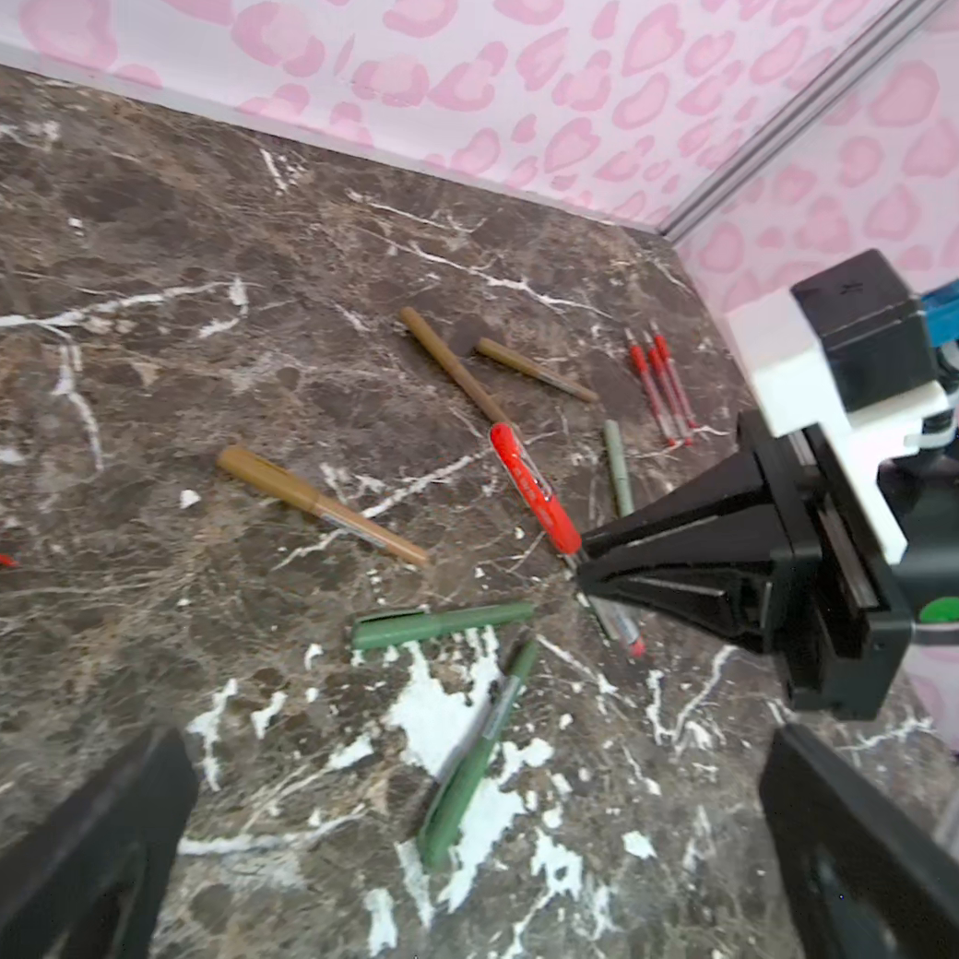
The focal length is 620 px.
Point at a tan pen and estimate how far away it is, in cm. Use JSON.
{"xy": [238, 461], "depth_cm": 34.5}
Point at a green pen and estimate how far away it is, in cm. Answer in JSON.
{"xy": [459, 787], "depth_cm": 33.3}
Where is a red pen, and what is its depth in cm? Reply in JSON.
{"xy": [662, 419], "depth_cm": 65.9}
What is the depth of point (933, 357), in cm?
17.0
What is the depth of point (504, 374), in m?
0.54
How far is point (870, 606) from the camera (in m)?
0.20
